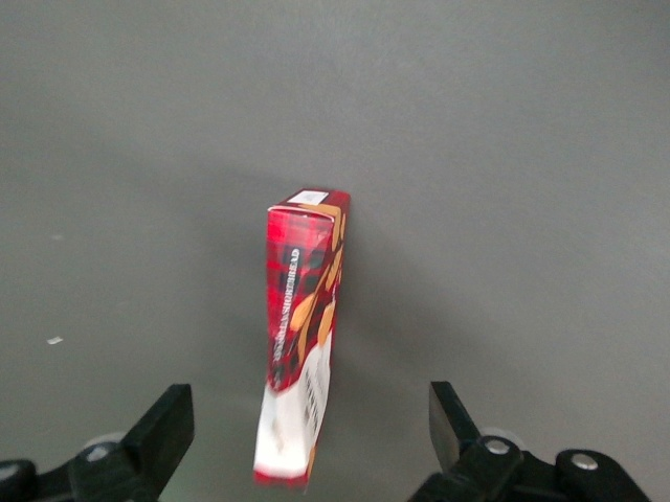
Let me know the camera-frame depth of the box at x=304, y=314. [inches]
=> 10.5 inches
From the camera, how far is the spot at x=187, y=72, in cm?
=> 32.2 centimeters
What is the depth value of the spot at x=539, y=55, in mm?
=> 299 millimeters
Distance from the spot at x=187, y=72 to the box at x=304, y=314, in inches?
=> 8.5 inches
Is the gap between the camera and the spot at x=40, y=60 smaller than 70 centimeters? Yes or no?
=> Yes
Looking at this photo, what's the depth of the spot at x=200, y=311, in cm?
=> 38.3 centimeters
